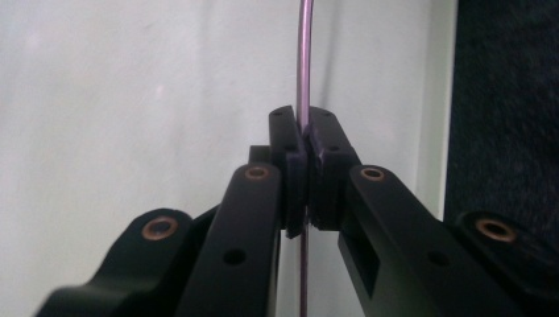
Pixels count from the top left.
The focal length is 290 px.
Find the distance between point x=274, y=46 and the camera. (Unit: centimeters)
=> 16.7
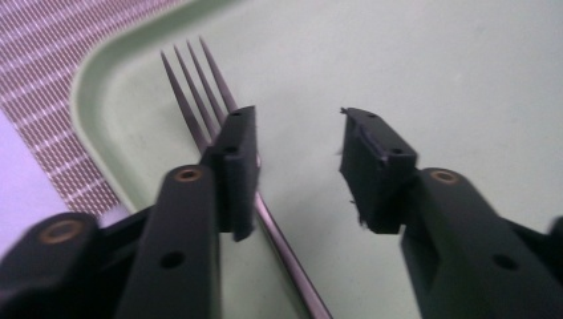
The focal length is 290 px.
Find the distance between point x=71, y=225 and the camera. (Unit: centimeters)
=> 6.0
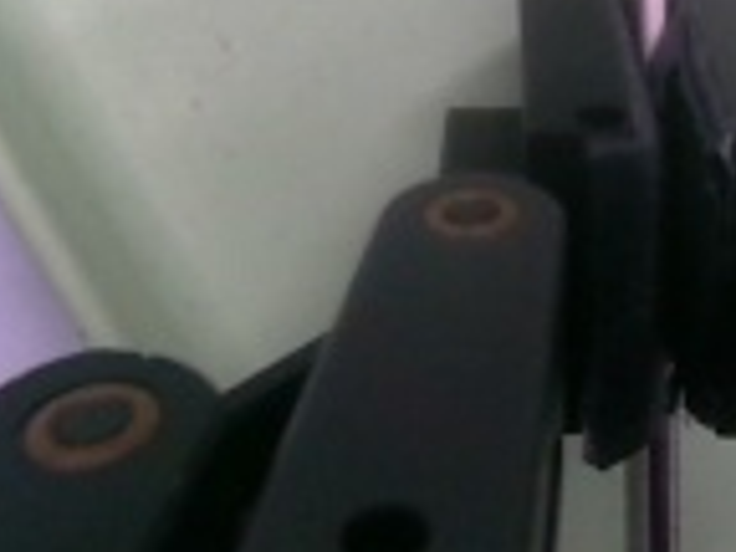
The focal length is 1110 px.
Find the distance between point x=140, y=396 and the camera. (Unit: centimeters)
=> 6.8
